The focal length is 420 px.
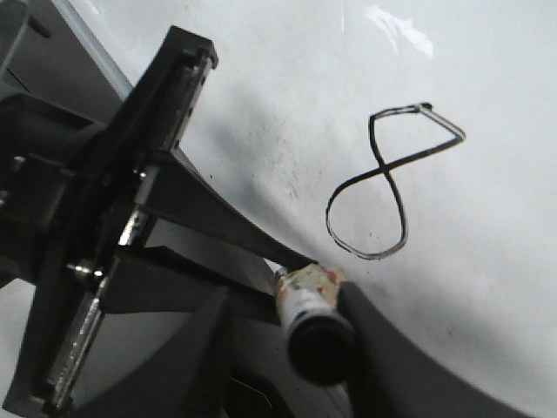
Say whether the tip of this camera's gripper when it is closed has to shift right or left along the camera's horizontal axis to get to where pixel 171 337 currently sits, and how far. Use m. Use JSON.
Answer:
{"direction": "left", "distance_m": 0.023}

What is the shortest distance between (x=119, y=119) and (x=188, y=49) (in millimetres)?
40

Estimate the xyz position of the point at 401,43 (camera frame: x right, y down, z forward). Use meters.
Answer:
(0.055, -0.072, 0.196)

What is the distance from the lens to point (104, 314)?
0.16 m

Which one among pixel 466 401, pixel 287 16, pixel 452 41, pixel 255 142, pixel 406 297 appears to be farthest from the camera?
pixel 255 142

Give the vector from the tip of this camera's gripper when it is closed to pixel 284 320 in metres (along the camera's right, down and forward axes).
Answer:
(0.000, 0.000, -0.006)

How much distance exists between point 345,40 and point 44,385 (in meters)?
0.20

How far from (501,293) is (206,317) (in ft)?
0.44

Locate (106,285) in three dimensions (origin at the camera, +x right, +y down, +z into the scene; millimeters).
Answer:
(-61, 30, 150)

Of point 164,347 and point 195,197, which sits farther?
point 195,197

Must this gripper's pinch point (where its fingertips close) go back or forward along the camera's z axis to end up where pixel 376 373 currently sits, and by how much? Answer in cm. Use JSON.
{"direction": "back", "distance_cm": 2.8}

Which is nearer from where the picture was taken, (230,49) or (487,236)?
(487,236)

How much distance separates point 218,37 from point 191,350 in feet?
0.80

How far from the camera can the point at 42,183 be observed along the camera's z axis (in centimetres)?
13.8

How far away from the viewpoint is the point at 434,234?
197 millimetres

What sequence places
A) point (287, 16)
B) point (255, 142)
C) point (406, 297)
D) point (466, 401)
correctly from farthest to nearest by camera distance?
point (255, 142) > point (287, 16) > point (406, 297) > point (466, 401)

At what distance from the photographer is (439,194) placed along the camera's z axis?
19.3 cm

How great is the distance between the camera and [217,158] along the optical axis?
307 millimetres

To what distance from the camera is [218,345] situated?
0.11 metres

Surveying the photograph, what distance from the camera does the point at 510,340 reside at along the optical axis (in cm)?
17.9

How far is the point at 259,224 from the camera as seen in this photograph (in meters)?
0.28

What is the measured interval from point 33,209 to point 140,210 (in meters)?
0.03

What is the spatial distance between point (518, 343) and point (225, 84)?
223 mm

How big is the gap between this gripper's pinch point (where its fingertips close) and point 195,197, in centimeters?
5.9

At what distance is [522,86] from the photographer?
6.48 inches

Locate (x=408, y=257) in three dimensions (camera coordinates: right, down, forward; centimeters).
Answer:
(6.1, 2.8, 20.7)

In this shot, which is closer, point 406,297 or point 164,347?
point 164,347
